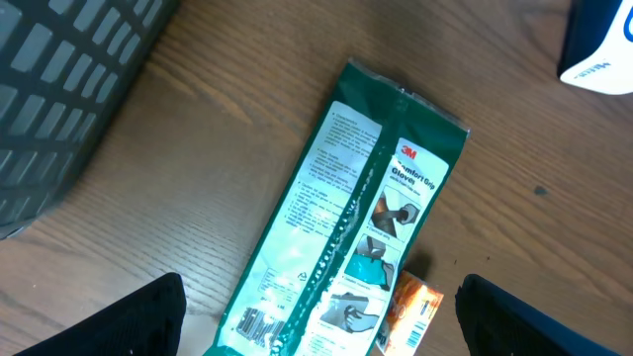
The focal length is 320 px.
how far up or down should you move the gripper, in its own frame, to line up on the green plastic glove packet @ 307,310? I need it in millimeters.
For the arm to point straight at the green plastic glove packet @ 307,310, its up/down shift in the end effector's frame is 155 mm down.
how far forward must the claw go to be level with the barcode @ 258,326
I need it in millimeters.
To be level with the barcode @ 258,326, the gripper must still advance 124 mm.
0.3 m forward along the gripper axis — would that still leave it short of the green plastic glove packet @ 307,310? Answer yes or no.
No
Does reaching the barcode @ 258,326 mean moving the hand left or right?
Relative to my fingers, the barcode @ 258,326 is on my left.
